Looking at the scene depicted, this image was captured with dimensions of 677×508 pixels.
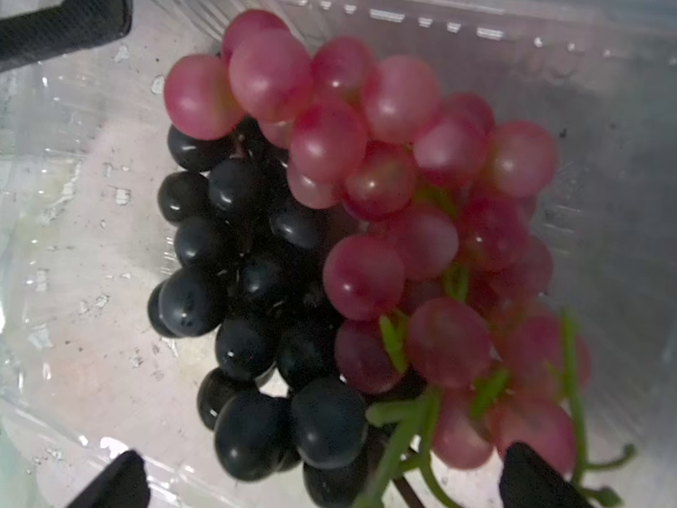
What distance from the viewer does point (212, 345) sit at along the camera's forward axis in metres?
0.17

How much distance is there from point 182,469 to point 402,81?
17.1cm

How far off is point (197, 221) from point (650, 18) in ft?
0.46

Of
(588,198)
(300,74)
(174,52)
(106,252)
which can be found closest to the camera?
(300,74)

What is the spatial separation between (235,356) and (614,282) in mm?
111

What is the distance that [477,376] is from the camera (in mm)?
91

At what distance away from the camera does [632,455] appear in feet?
0.44

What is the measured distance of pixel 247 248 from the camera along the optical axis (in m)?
0.13

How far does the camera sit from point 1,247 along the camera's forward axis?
196 millimetres

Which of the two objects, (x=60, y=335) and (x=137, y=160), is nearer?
(x=137, y=160)

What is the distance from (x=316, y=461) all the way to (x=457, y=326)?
4.1 centimetres

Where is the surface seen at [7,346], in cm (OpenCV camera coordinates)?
(-16.8, 4.4, 20.2)

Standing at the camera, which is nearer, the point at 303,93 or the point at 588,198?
the point at 303,93

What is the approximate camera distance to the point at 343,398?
9.5cm

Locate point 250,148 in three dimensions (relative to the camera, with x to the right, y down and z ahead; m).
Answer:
(-0.027, -0.030, 0.122)

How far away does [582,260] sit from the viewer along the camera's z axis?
13.1cm

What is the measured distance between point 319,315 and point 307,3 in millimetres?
103

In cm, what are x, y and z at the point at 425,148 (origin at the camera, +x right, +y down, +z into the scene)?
(2.0, -2.3, 9.8)

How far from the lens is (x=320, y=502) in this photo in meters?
0.11

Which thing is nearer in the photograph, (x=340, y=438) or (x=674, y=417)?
(x=340, y=438)

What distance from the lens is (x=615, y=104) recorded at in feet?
0.41

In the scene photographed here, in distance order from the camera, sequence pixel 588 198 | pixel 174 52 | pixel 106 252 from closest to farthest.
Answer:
pixel 588 198, pixel 174 52, pixel 106 252
